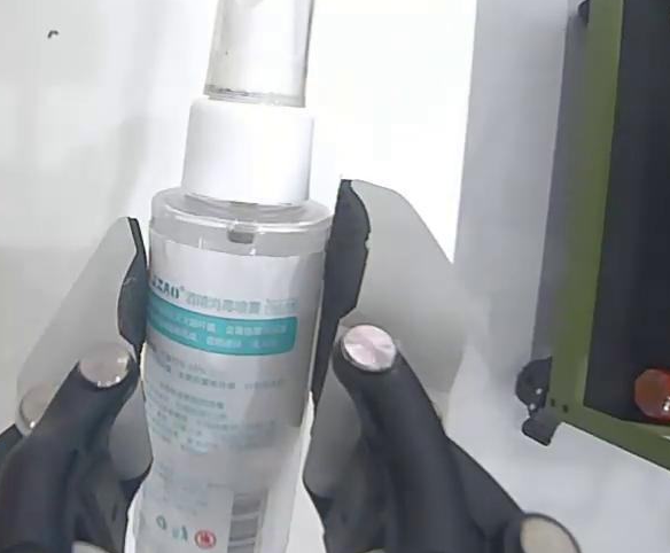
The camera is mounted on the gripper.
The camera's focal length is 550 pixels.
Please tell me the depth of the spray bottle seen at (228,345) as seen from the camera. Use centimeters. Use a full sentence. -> Measured from the camera, the spray bottle seen at (228,345) is 10.6 cm away.
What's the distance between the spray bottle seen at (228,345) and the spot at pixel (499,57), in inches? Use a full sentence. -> The distance from the spray bottle seen at (228,345) to the spot at pixel (499,57) is 36.4 in.
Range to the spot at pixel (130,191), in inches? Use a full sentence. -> Seen from the camera, the spot at pixel (130,191) lies at a depth of 7.9 in.
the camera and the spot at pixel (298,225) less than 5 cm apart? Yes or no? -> no
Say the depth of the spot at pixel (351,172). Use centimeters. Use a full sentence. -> The camera is separated from the spot at pixel (351,172) by 21.6 cm.
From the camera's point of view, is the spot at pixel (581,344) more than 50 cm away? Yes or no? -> yes
